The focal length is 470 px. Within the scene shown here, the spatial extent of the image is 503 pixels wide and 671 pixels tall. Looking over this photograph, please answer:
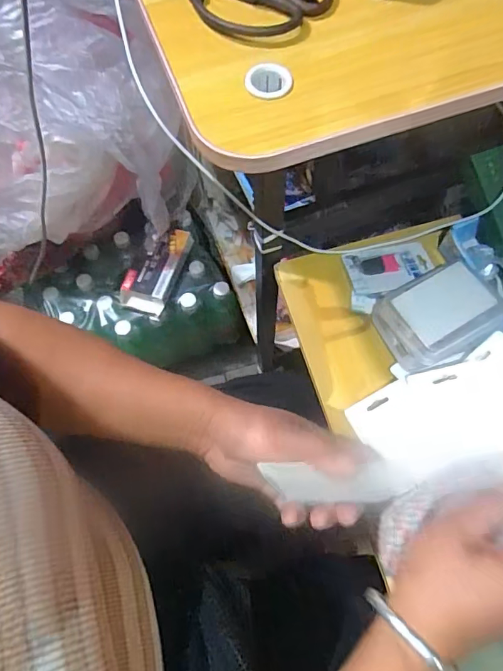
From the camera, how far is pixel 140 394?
0.344 meters

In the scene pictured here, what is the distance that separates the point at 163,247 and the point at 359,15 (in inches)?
24.20

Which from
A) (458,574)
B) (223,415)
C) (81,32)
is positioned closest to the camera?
(458,574)

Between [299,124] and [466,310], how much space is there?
0.936ft

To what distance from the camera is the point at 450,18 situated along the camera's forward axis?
0.320 m

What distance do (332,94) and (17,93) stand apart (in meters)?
0.475

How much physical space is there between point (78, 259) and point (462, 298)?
2.363ft

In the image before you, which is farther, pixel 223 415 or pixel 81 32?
pixel 81 32

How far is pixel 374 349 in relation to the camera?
521mm

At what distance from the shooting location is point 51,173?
66.4cm

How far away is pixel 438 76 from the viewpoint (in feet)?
0.978

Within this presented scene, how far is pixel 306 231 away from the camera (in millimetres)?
518

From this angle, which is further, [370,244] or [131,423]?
[370,244]

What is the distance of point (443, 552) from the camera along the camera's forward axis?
0.278 m

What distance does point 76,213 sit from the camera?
730 millimetres

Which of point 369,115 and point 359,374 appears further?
point 359,374

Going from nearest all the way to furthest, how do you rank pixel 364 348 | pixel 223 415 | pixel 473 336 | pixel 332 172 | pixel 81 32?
pixel 223 415 → pixel 473 336 → pixel 364 348 → pixel 81 32 → pixel 332 172

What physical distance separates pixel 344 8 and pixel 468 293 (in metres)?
0.290

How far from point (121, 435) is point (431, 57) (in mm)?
333

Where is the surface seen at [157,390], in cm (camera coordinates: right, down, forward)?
(-7.0, 4.0, 34.6)

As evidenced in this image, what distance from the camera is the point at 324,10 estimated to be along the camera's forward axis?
0.318 meters

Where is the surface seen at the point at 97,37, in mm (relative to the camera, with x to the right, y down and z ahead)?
(-214, -415, 649)

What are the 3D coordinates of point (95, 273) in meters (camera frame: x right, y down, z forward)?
(-0.312, -0.124, 0.934)
